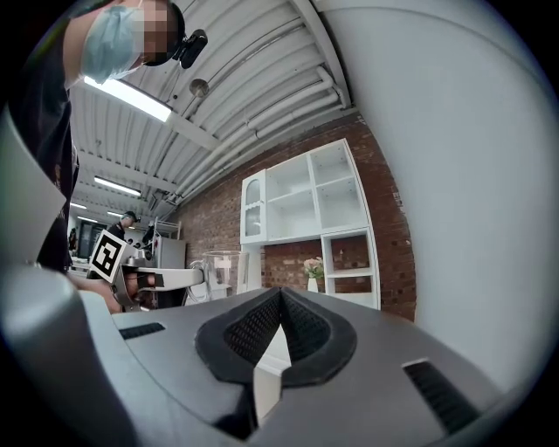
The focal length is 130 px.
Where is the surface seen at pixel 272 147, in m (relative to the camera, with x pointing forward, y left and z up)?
(1.705, 0.115, 1.033)

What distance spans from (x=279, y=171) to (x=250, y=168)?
871mm

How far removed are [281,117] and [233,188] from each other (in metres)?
1.230

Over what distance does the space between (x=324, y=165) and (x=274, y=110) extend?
79.6 centimetres

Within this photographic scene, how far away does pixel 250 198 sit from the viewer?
121.4 cm

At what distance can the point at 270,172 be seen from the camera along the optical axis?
3.903 ft

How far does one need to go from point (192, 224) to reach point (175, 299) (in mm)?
2998

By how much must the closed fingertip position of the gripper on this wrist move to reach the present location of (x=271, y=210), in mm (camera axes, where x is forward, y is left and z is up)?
(1009, 70, 146)

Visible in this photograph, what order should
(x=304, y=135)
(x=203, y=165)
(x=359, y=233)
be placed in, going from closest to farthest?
1. (x=359, y=233)
2. (x=304, y=135)
3. (x=203, y=165)

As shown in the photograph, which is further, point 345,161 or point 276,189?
point 276,189

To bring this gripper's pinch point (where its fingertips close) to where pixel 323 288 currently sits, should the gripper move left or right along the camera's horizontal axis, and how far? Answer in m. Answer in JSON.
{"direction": "right", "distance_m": 0.362}

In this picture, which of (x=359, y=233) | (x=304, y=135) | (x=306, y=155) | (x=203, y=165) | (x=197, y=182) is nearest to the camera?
(x=359, y=233)

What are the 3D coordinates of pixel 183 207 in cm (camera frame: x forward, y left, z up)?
(321.2, 270.2, 40.3)

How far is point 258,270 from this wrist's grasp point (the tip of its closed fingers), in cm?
125.4

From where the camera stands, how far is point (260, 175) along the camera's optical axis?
3.898ft

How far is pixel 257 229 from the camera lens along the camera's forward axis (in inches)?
42.38

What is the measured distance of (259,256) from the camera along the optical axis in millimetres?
1318

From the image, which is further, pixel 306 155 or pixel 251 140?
pixel 251 140

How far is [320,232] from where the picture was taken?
0.799 metres

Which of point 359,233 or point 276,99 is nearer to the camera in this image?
point 359,233

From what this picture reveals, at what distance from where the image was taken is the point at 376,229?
34.45 inches

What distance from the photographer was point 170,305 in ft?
0.544

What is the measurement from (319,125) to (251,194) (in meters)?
1.188

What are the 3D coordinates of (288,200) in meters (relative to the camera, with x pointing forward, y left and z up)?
(1.072, -0.069, 0.176)

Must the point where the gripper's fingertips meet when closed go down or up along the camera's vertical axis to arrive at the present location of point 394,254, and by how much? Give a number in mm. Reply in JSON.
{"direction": "down", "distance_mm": 186}

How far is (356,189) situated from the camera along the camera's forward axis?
2.595 ft

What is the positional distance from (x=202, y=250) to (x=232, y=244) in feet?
2.968
